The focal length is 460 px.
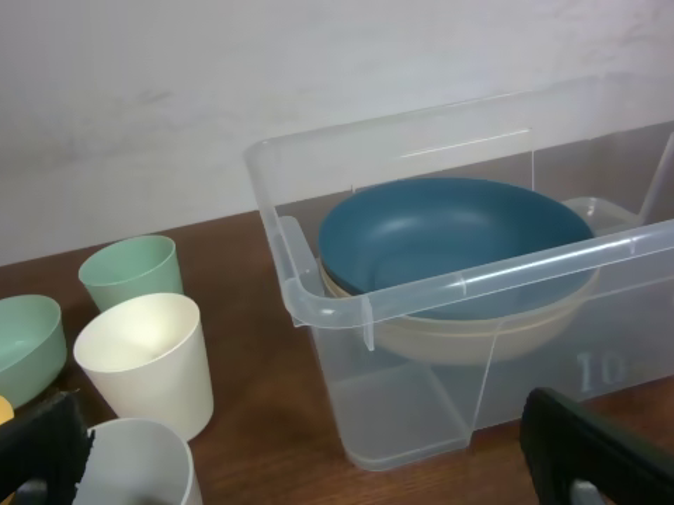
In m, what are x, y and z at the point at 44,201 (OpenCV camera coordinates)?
(-0.367, -0.064, 0.546)

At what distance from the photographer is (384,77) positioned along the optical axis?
1.929 feet

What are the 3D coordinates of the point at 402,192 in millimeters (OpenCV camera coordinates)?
(61, -56, 433)

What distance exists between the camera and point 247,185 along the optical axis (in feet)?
1.99

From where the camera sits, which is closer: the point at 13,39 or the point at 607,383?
the point at 607,383

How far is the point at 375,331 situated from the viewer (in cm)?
20.4

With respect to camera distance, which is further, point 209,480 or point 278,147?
point 278,147

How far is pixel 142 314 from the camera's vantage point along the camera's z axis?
305 mm

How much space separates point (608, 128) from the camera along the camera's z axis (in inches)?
19.33

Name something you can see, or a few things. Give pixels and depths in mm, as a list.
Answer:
- blue bowl (455, 244): 422 mm

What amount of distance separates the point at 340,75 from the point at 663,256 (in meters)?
0.43

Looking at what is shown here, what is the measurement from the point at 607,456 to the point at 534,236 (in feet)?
1.13

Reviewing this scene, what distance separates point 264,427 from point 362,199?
8.32 inches

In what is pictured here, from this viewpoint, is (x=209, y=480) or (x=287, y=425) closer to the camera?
(x=209, y=480)

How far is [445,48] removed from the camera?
59.2 cm

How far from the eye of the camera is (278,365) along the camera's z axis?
0.36 m

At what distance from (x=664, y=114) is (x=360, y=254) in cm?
31.1

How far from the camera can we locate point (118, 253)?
0.38m
